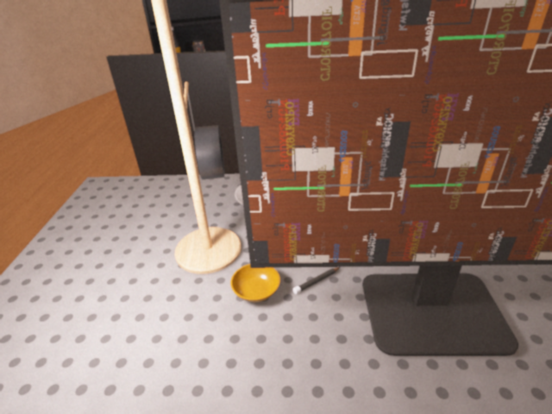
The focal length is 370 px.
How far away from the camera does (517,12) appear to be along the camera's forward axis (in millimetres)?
368

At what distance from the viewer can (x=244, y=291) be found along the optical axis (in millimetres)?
690

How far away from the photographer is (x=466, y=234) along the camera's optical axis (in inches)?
20.90

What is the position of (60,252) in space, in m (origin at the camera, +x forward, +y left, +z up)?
(0.812, 0.474, -0.100)

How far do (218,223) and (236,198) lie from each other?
83mm

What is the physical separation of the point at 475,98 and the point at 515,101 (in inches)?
1.79

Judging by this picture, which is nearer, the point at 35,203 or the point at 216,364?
the point at 216,364

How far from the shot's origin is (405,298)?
0.651 m

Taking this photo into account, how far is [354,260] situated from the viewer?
56.7 cm

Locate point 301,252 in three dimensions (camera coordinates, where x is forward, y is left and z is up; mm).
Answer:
(560, -39, -69)

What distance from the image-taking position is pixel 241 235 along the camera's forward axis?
0.833 meters

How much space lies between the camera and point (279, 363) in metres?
0.571

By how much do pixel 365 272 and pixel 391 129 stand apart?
35.6 centimetres

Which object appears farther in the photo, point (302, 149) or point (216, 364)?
point (216, 364)

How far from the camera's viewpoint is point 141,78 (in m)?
1.264

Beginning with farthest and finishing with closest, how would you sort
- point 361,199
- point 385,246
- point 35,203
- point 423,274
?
point 35,203 → point 423,274 → point 385,246 → point 361,199

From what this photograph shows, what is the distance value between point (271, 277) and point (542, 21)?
53.9 centimetres
